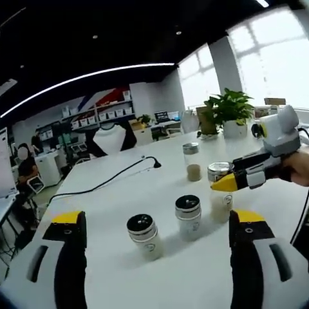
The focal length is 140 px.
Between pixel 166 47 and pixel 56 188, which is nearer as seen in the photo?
pixel 56 188

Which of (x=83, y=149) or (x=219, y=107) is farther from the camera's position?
(x=83, y=149)

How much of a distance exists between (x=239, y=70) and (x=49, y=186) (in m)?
4.945

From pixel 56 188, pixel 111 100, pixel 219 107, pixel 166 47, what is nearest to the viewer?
pixel 219 107

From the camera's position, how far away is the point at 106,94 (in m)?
4.677

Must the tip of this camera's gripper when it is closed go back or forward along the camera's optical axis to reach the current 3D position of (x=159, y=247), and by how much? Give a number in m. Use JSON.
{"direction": "forward", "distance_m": 0.068}

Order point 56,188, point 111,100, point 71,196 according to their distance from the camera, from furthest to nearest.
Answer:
1. point 111,100
2. point 56,188
3. point 71,196

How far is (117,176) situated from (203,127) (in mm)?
861

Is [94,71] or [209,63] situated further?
[94,71]

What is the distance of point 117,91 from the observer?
4761 mm

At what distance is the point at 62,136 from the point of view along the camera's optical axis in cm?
304.7

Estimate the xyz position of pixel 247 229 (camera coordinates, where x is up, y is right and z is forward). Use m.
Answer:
(-0.052, 0.063, 0.066)

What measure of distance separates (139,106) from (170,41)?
2825 mm

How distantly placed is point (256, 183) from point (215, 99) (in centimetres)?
88.4

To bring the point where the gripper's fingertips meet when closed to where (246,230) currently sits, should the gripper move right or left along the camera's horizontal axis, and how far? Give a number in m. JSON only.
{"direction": "right", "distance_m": 0.060}

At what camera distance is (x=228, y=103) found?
2.645ft

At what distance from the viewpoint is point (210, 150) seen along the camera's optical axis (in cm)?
70.6

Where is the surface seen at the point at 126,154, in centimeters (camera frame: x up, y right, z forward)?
(0.2, -21.3, 101.6)

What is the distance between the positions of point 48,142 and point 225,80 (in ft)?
19.459

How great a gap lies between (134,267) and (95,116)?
5.149m

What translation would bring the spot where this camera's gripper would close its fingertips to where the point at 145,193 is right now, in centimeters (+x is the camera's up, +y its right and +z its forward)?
(-7.8, -3.2, 30.6)

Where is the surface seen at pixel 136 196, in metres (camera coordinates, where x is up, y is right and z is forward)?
(-0.136, -0.058, 0.422)

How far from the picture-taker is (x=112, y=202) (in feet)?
1.333

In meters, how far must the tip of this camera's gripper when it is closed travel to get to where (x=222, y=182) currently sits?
0.136

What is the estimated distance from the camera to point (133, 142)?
4.115 ft

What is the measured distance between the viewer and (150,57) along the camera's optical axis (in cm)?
329.3

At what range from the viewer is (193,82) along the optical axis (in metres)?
3.391
